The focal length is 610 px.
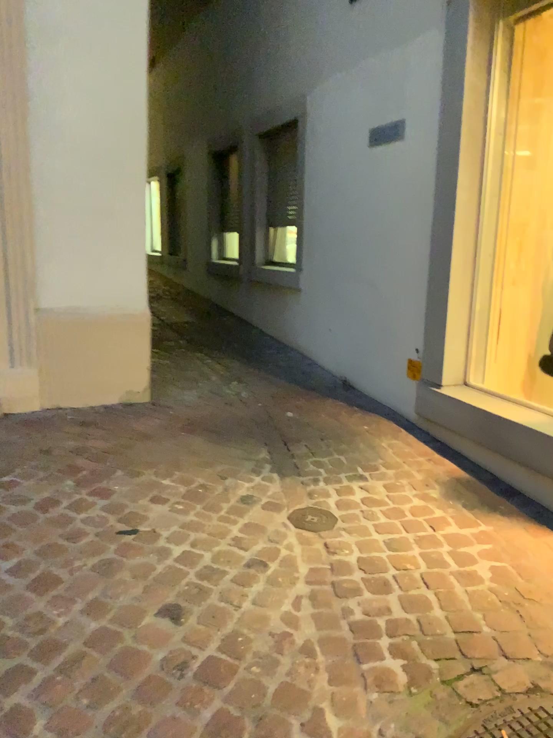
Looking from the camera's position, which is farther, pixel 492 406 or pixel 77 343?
pixel 77 343

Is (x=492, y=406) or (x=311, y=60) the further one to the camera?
(x=311, y=60)

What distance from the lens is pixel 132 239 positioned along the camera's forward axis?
340 cm

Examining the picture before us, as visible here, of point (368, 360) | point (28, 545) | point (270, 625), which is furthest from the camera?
point (368, 360)

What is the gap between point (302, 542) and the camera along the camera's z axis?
2256 millimetres

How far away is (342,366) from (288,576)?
2.38 metres

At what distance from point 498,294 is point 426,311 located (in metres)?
0.39

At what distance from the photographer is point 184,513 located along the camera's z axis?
2.37 metres

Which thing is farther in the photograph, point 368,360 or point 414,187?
point 368,360

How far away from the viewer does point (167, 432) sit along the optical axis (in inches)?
124

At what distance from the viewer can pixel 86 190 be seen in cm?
323

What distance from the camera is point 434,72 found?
314cm

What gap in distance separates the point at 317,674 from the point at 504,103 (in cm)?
280

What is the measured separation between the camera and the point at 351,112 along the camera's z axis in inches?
157

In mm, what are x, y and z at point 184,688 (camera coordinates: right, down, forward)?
(-228, 821, 1524)

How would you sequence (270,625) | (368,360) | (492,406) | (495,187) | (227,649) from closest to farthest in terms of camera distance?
(227,649), (270,625), (492,406), (495,187), (368,360)

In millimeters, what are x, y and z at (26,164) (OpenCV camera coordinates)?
(-1253, -986, 3057)

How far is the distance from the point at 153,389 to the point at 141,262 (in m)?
0.85

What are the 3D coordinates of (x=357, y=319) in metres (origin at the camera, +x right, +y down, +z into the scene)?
(0.55, -0.27, 4.08)

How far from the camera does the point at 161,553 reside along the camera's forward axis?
2.08 meters

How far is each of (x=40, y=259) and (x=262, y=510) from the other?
1.78 meters

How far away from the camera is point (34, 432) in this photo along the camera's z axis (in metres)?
2.93

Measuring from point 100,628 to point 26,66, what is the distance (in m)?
2.64
